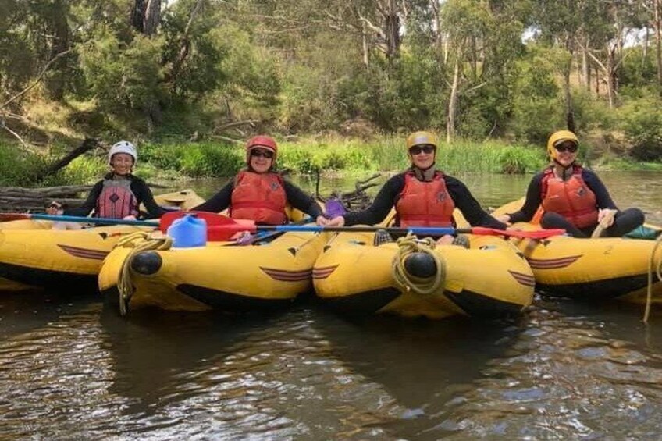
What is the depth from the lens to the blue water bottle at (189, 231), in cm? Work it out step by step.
Edges: (166, 231), (207, 231)
Actual size across the line of sight ≈ 27.8 cm
Apparent size = 207 − 166 = 41 px
Focal length ≈ 700 px
Depth = focal length × actual size / apparent size = 700 × 27.8 / 41 = 474.6 cm
